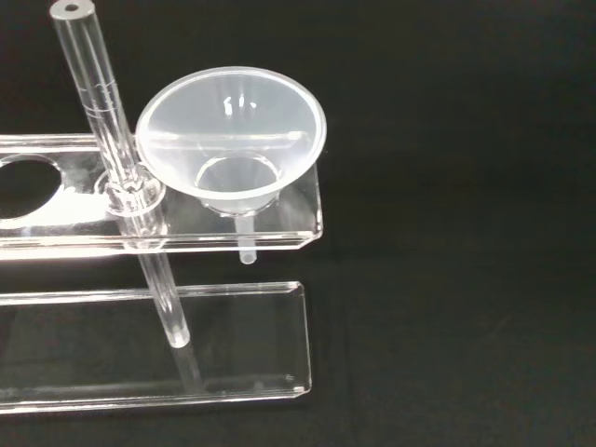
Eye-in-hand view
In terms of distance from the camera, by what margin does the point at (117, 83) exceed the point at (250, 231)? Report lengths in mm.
350

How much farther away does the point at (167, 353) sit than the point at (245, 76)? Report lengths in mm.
140

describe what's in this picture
a clear plastic rack holding a funnel and a thin clear tube, set against a black background.

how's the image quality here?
a bit soft, with bright glare

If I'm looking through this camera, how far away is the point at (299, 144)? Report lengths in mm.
293

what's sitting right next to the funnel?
a clear upright tube is next to it, on its left.

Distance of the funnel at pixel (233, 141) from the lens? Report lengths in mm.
312

